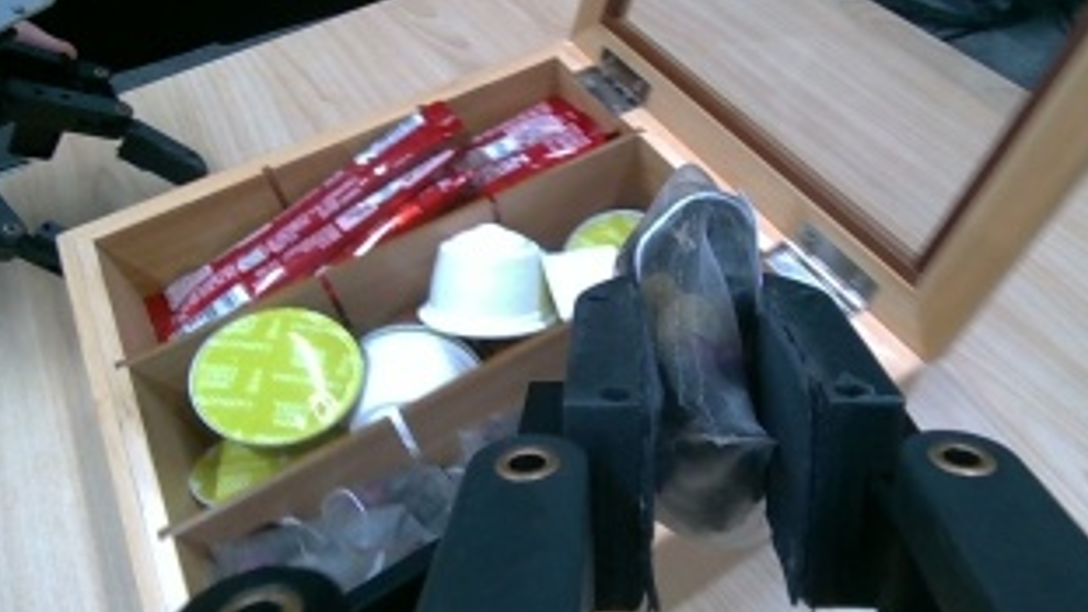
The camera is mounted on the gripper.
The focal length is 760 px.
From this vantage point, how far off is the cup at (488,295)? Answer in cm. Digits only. 27.3
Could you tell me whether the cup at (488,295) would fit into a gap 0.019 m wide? no
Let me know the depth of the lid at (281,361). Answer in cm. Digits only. 25.4
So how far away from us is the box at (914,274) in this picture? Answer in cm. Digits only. 24.4
